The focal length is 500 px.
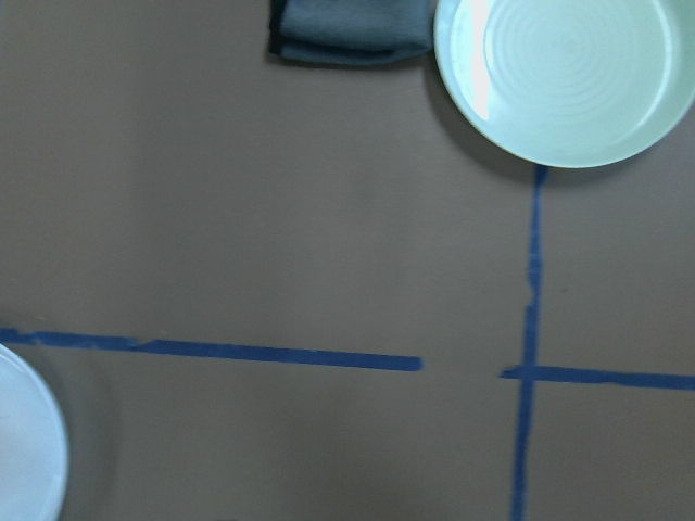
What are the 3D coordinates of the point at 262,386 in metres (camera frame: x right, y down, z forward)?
(-0.059, 0.087, 0.342)

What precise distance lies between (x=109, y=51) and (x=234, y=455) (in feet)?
0.97

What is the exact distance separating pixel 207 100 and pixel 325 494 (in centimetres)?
28.3

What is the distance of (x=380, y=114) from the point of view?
0.35m

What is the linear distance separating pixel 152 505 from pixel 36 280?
17.2 centimetres

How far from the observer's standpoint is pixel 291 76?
35.6cm

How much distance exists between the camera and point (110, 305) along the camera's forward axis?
344 millimetres

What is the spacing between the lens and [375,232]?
1.146 feet

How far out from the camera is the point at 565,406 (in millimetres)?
342

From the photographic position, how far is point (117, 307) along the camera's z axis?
34.4 centimetres

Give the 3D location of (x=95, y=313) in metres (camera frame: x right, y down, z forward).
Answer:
(-0.174, 0.037, 0.343)

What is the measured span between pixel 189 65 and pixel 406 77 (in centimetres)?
15.4

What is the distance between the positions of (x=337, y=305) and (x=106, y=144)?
19.6cm

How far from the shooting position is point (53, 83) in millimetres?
353

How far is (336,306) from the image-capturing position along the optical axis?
0.35 metres

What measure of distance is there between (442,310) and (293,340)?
4.11 inches

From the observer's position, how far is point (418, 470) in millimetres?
339

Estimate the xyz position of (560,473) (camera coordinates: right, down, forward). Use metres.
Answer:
(0.143, 0.145, 0.338)
